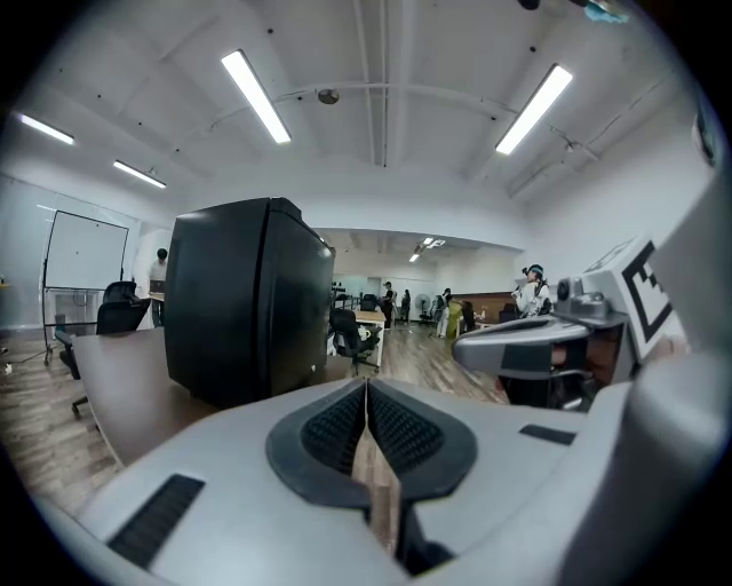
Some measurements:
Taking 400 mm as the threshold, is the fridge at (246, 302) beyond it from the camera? Nope.
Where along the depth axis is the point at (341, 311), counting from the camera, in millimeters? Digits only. 2143
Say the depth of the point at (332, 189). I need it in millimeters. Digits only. 2903
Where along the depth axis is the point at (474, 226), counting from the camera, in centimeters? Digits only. 275.6
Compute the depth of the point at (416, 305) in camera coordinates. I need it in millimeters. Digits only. 5623
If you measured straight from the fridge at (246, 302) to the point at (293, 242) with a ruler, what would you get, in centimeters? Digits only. 16.1
